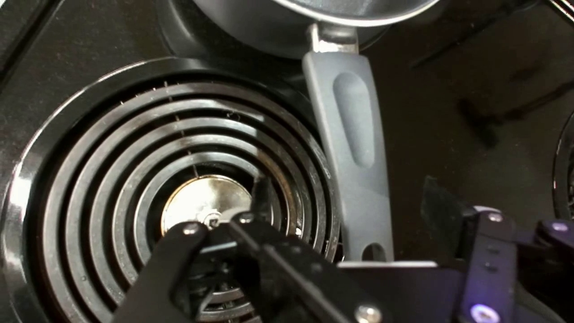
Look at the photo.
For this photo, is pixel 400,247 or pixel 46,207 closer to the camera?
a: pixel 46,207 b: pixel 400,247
a: pixel 46,207
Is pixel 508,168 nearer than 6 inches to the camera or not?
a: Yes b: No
b: No
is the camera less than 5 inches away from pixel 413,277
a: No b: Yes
b: Yes
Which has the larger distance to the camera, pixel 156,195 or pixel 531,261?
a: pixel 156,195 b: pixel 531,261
a: pixel 156,195
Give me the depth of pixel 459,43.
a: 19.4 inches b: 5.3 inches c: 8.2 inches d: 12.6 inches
d: 12.6 inches
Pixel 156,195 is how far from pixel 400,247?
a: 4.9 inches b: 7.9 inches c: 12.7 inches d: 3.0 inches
b: 7.9 inches
